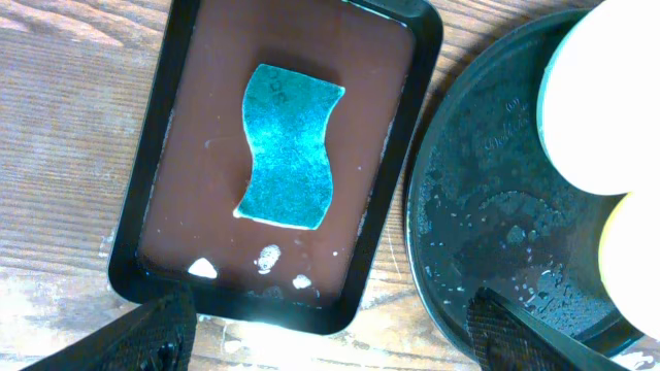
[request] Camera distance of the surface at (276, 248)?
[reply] 28.7 cm.
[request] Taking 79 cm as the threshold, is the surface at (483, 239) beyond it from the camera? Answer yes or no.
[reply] No.
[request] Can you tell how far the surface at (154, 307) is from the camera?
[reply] 7.6 cm.
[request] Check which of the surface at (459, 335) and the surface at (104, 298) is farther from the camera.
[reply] The surface at (459, 335).
